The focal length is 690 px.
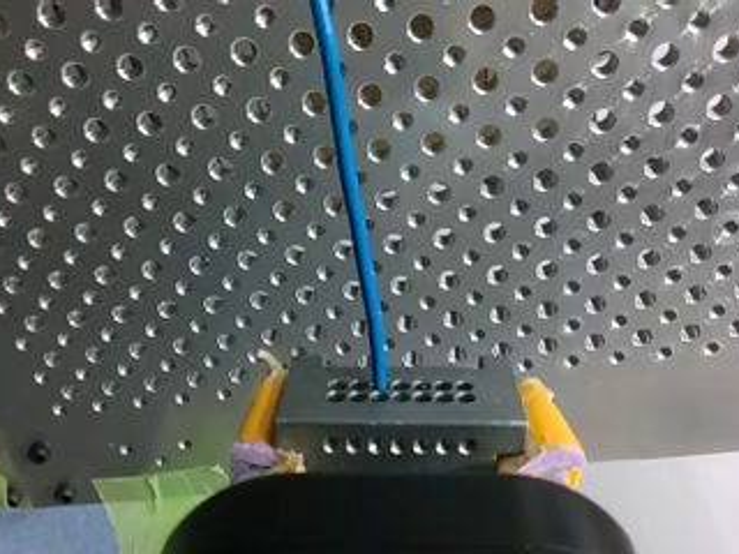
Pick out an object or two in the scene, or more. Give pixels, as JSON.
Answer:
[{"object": "dark connector", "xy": [398, 437]}, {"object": "blue cable", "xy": [356, 195]}]

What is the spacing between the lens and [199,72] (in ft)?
0.800

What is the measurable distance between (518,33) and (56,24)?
153 millimetres

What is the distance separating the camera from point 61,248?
28.5 centimetres

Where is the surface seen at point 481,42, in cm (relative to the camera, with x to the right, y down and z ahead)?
(3.7, -7.8, 23.4)

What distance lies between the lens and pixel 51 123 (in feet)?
0.841

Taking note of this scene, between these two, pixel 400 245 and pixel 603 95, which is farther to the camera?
pixel 400 245

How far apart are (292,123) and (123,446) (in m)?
0.195

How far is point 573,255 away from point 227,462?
0.652 ft

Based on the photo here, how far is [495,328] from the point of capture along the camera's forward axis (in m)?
0.298

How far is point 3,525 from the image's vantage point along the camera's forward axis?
0.433m

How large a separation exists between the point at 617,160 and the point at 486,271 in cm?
6.6

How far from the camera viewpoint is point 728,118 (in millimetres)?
244

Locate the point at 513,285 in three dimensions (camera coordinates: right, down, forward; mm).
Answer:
(60, 3, 286)

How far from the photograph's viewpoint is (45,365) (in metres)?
0.320

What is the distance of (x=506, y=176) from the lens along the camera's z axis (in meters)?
0.260

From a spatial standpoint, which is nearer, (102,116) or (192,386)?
(102,116)

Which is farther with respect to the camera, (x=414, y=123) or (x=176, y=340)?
(x=176, y=340)
